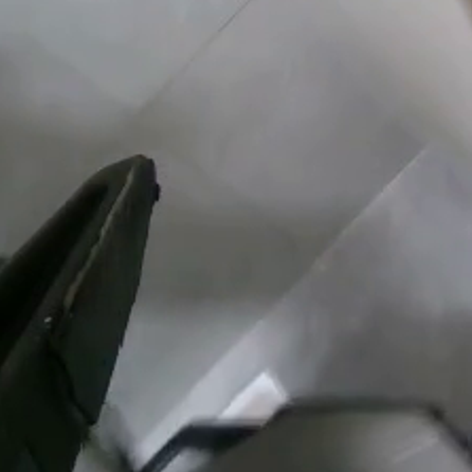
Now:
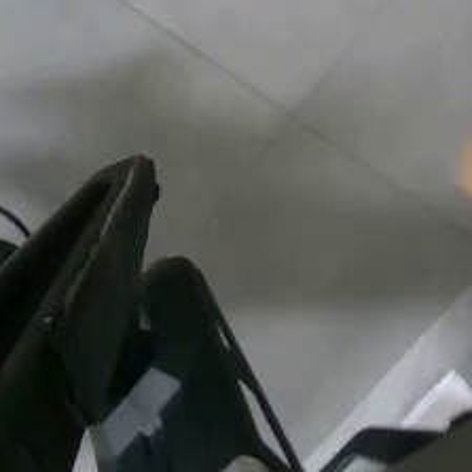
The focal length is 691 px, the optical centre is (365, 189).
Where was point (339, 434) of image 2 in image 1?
[164, 428]
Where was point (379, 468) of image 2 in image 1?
[205, 459]
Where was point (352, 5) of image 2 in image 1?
[197, 22]
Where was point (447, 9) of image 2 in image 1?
[286, 33]
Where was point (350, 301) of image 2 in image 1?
[177, 301]
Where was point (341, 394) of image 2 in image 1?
[163, 393]
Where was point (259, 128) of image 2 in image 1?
[97, 131]
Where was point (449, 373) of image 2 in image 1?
[264, 371]
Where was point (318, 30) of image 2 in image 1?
[162, 42]
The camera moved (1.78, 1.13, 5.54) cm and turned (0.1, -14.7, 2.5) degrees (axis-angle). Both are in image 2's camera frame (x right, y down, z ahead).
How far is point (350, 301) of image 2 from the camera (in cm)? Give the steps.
Match in image 1: (177, 301)
Lens distortion: small
Corrected for the turn = (177, 301) rotated by (-0.1, 14.7, -2.5) degrees = (364, 302)
Disparity in x = 364 - 350 = 14 px
Pixels from centre = 364 - 365 = -1 px
Depth = (focal length * move right - pixels from centre * move ahead) / disparity = (691 * 1.78 - (-1) * 5.54) / 14 = (1229.98 - (-5.54)) / 14 = 1235.52 / 14 = 88.3 cm
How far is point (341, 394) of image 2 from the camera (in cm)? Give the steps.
Match in image 1: (163, 393)
Lens distortion: small
Corrected for the turn = (163, 393) rotated by (-0.1, 14.7, -2.5) degrees = (354, 391)
Disparity in x = 354 - 341 = 13 px
Pixels from centre = 354 - 365 = -11 px
Depth = (focal length * move right - pixels from centre * move ahead) / disparity = (691 * 1.78 - (-11) * 5.54) / 13 = (1229.98 - (-60.94)) / 13 = 1290.92 / 13 = 99.3 cm
